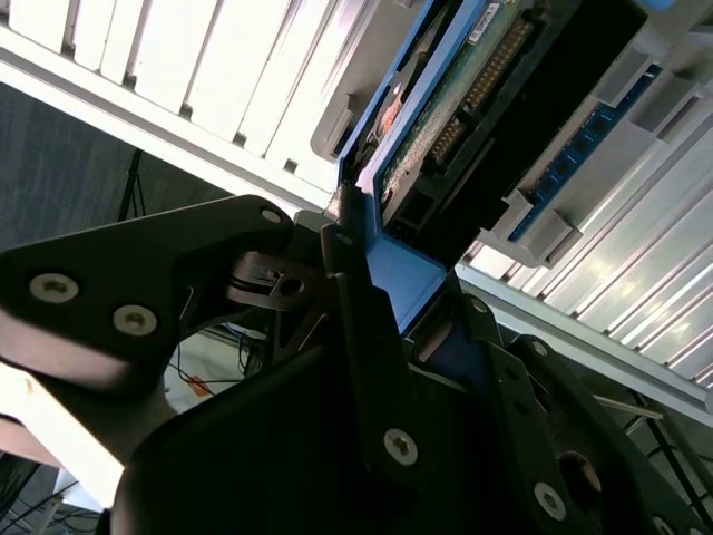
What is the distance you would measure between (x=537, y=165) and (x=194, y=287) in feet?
0.91

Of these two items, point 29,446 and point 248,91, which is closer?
point 29,446

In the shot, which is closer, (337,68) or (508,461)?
(508,461)

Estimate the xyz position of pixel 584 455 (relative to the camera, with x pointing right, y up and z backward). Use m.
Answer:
(0.049, -0.041, -0.094)

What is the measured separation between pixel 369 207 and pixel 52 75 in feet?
0.89

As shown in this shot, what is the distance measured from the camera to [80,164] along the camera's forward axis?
3.615 feet

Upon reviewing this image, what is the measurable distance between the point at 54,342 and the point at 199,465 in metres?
0.03

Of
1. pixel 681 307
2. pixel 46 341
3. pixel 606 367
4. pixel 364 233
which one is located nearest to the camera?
pixel 46 341

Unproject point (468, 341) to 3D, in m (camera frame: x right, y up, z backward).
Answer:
(0.028, -0.019, -0.108)

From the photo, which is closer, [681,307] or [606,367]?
[681,307]

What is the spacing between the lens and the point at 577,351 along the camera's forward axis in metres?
0.40

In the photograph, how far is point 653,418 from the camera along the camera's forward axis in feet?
4.63

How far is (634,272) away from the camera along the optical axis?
14.13 inches

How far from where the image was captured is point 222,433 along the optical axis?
0.06 m

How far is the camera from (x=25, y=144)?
1.08 metres

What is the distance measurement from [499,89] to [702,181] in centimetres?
30.1

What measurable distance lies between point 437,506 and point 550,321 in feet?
1.18

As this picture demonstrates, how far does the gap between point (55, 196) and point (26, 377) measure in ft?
4.38

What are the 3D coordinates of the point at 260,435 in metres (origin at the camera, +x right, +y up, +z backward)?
(-0.014, -0.025, -0.064)

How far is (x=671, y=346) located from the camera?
0.40 m

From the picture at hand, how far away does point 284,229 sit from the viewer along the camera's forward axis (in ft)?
0.35

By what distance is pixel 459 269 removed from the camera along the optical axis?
35.8cm

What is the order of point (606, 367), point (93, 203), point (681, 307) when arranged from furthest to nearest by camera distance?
point (93, 203) → point (606, 367) → point (681, 307)
